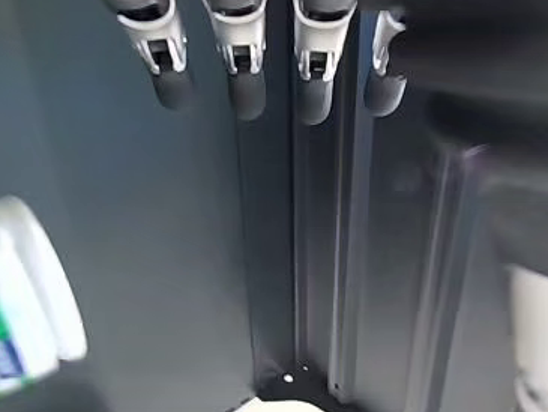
(1) Out of point column 231, row 342 and point column 544, row 143, which is closer in?
Solution: point column 544, row 143
(2) Out of point column 545, row 272 and point column 149, row 340, which is closer in?
Solution: point column 545, row 272
(3) Out of point column 105, row 253 and point column 15, row 253, which is closer in?
Solution: point column 15, row 253
(4) Does point column 150, row 301 fall at a range of less than 77 centimeters from the camera? (yes/no)
Solution: Yes.
(5) Estimate, in the real 3D scene, the distance from point column 149, row 340 to point column 150, row 301. (in cm) Leave out the unit.
Solution: 4.2
(6) Please determine how far apart point column 15, row 253 and point column 545, row 272 are. (in cm) Leave out the unit.
Solution: 11.9
